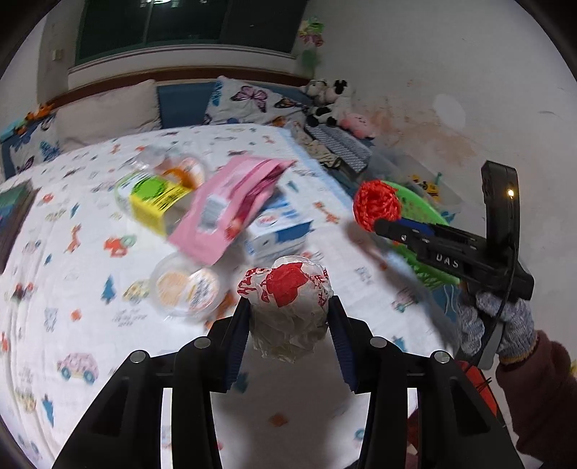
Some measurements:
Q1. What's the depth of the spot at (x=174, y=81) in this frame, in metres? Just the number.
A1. 0.963

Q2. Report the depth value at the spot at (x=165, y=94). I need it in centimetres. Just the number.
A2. 84.9

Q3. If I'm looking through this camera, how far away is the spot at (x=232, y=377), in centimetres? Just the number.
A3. 6.9

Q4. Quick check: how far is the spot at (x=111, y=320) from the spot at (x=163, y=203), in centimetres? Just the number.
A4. 13.3

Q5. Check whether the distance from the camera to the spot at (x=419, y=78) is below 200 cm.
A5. Yes.

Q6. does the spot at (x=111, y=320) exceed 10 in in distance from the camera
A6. No.

